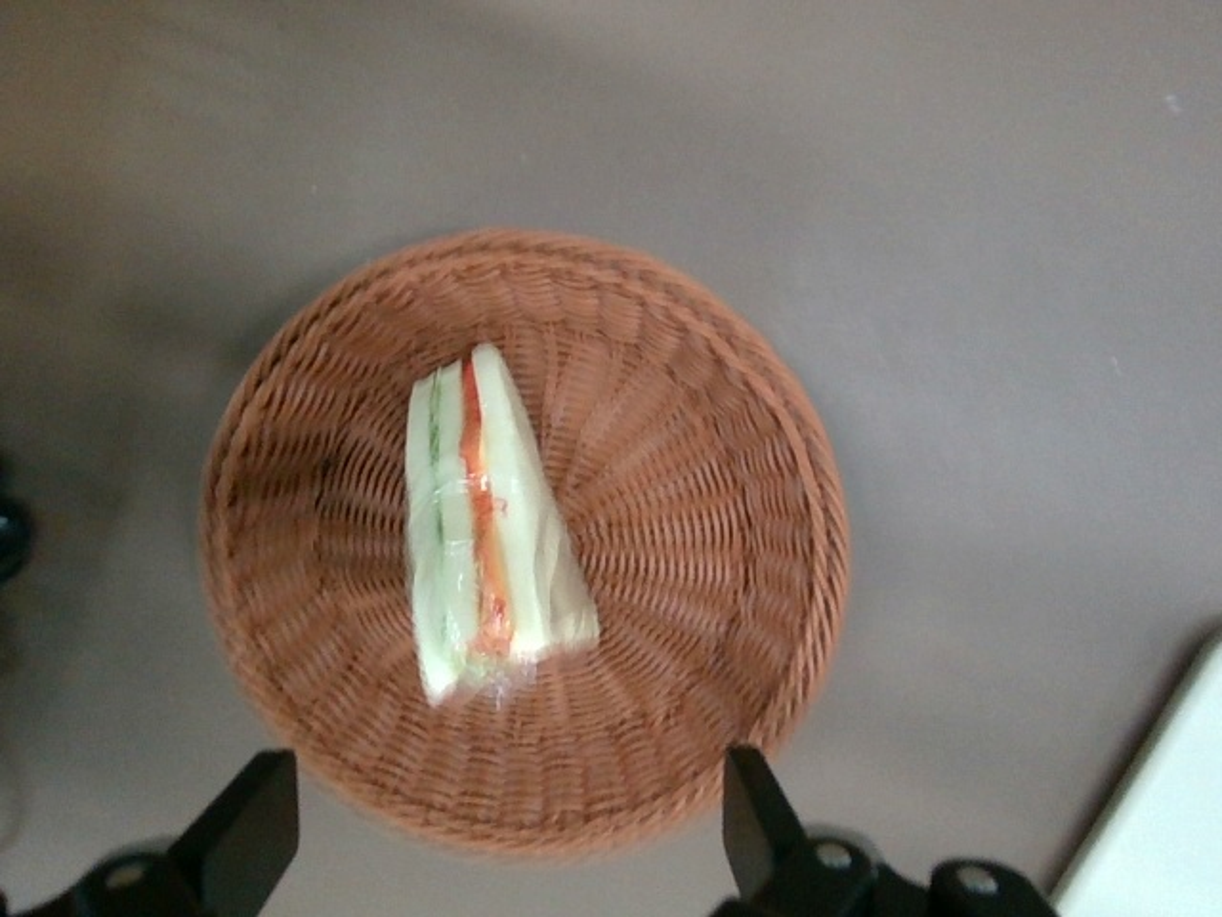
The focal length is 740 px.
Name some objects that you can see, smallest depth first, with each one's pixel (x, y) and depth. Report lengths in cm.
1. wrapped sandwich: [497, 583], 26.4 cm
2. brown wicker basket: [694, 476], 35.8 cm

